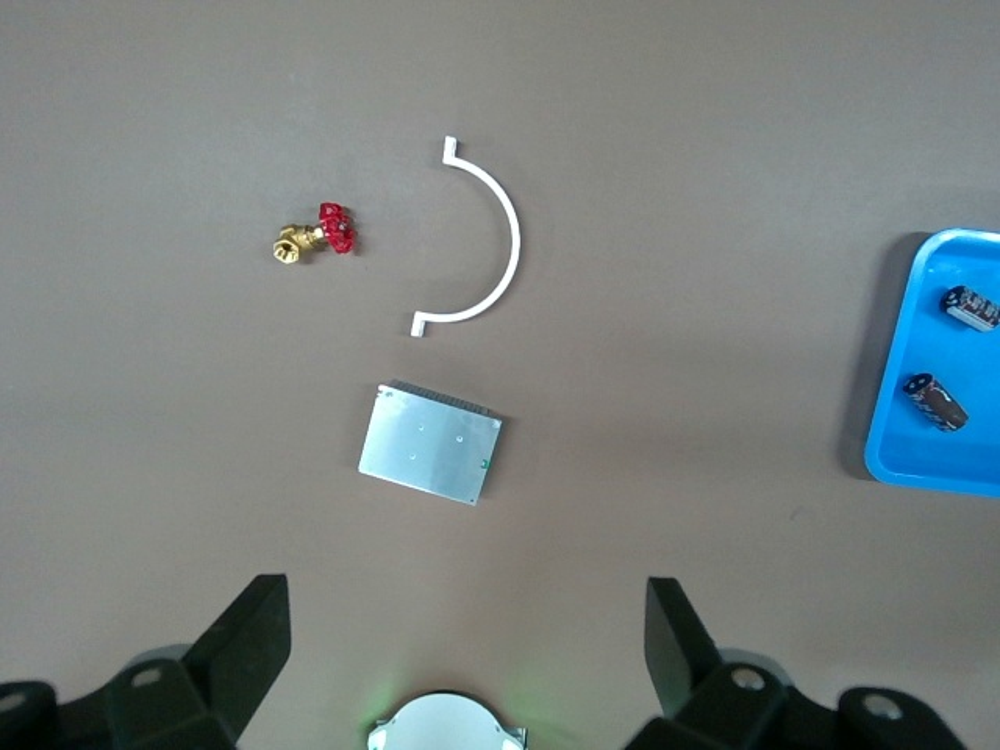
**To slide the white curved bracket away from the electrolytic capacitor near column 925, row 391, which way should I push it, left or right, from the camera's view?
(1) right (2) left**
2

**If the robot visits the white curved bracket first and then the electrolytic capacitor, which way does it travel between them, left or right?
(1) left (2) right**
2

